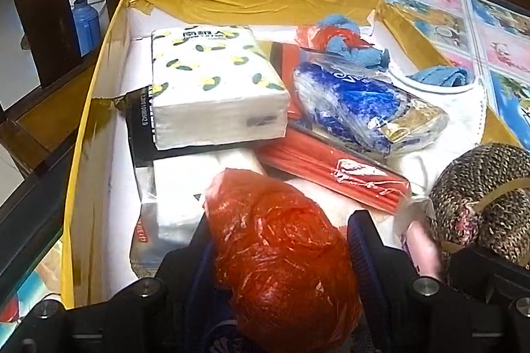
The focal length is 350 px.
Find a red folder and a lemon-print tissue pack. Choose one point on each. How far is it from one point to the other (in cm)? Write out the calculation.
Red folder: at (335, 168), depth ≈ 14.9 cm
Lemon-print tissue pack: at (212, 85), depth ≈ 13.2 cm
Gap in the image plane ≈ 5.9 cm
Depth gap = 14.9 − 13.2 = 1.7 cm
Total distance = √(gap in the image plane² + depth gap²) = √(5.9² + 1.7²) = 6.1 cm
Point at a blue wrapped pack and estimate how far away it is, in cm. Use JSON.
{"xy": [352, 102], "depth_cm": 17.4}
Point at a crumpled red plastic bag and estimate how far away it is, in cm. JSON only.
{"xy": [283, 256], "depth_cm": 9.7}
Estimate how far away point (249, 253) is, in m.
0.097
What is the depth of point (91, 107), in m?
0.157
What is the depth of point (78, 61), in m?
0.697
